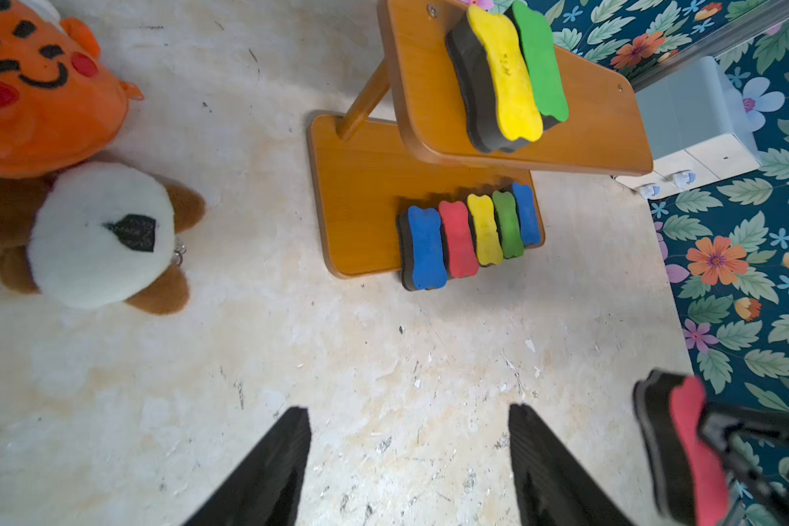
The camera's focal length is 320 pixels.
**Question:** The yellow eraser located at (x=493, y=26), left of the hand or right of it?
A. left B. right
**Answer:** B

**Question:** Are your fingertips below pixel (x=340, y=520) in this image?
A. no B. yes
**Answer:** A

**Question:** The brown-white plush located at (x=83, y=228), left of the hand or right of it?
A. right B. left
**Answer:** B

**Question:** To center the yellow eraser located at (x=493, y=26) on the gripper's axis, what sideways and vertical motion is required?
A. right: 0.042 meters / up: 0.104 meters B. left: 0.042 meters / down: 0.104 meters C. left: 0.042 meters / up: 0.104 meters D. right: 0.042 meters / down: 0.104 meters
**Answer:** A

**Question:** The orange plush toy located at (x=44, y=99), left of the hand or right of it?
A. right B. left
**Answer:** B

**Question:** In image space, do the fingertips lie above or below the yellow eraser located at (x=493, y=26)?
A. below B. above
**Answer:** A

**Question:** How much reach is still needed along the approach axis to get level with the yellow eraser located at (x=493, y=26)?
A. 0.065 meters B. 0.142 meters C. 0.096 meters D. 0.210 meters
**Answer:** B

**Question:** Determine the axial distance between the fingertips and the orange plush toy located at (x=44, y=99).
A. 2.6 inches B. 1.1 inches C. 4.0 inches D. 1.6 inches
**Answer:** C

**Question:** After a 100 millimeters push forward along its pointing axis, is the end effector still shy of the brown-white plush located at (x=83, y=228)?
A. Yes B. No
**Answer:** B

